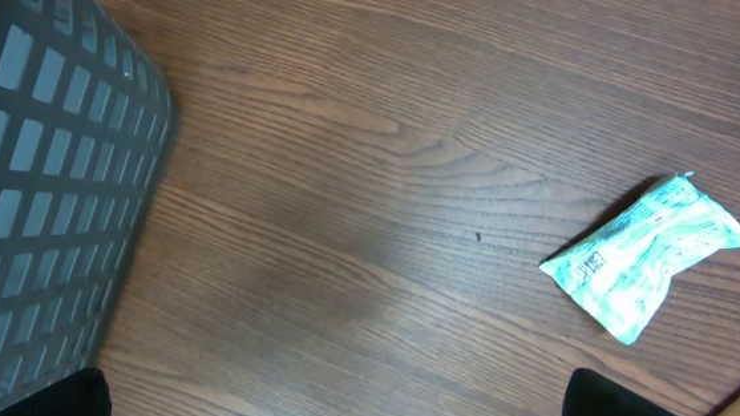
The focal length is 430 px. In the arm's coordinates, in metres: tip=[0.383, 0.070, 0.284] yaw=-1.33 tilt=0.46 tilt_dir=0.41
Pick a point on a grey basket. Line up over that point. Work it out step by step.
Grey basket: at (39, 117)
Going straight down, the gripper lands at: (355, 276)
Offset right in the picture ≈ -0.159 m
Offset up in the picture ≈ 0.096 m
Picture right, in the arm's axes = (cos(yaw), sin(yaw)) = (cos(-1.33), sin(-1.33)) = (0.238, -0.971)
Picture up, in the arm's axes = (-sin(yaw), cos(yaw)) = (0.971, 0.238)
Move = offset right × picture right + offset up × picture up = -0.159 × (0.238, -0.971) + 0.096 × (0.971, 0.238) = (0.055, 0.177) m
Goal = tip + move = (0.383, 0.070) + (0.055, 0.177) = (0.438, 0.247) m
Distance to move = √(0.055² + 0.177²) = 0.185 m
Lined up before moving (within 0.02 m)? 0.185 ≥ 0.02, so no
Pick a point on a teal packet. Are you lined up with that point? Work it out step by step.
Teal packet: at (614, 271)
Going straight down, the gripper lands at: (355, 276)
Offset right in the picture ≈ 0.204 m
Offset up in the picture ≈ 0.011 m
Picture right, in the arm's axes = (cos(yaw), sin(yaw)) = (cos(-1.33), sin(-1.33)) = (0.238, -0.971)
Picture up, in the arm's axes = (-sin(yaw), cos(yaw)) = (0.971, 0.238)
Move = offset right × picture right + offset up × picture up = 0.204 × (0.238, -0.971) + 0.011 × (0.971, 0.238) = (0.059, -0.195) m
Goal = tip + move = (0.383, 0.070) + (0.059, -0.195) = (0.442, -0.125) m
Distance to move = √(0.059² + (-0.195)²) = 0.204 m
Lined up (within 0.02 m)? 0.204 ≥ 0.02, so no
